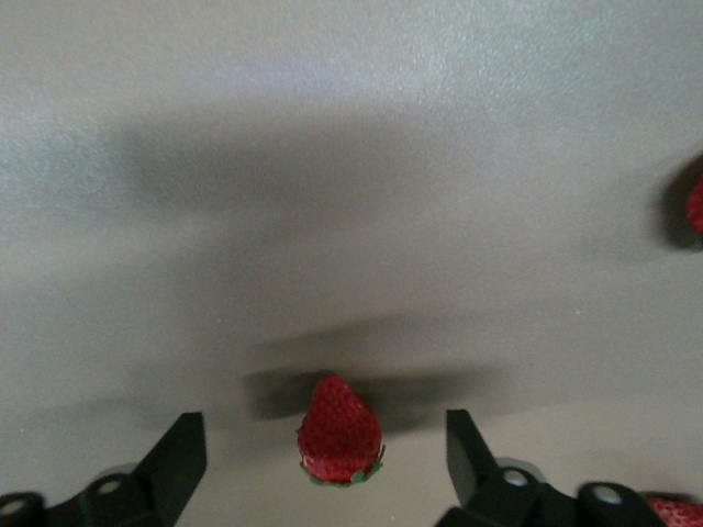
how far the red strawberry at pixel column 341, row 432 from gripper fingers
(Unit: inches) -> My estimate: 0.6in.
